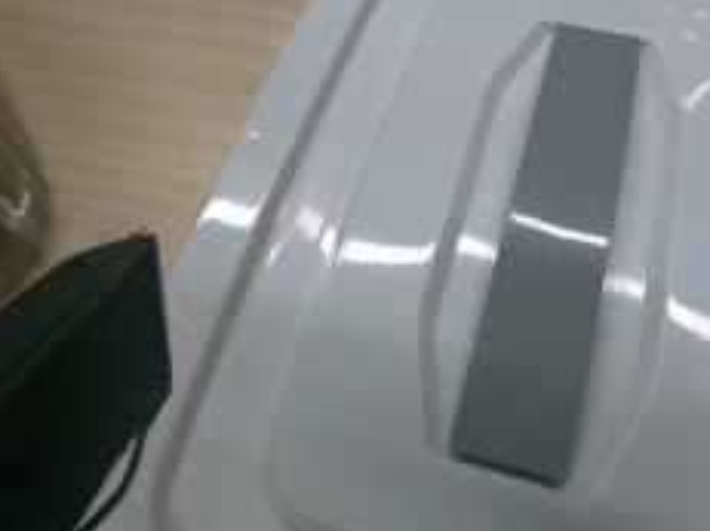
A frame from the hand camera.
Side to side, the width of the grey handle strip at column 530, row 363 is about 0.9in.
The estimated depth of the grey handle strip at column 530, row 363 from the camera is 5.6in.
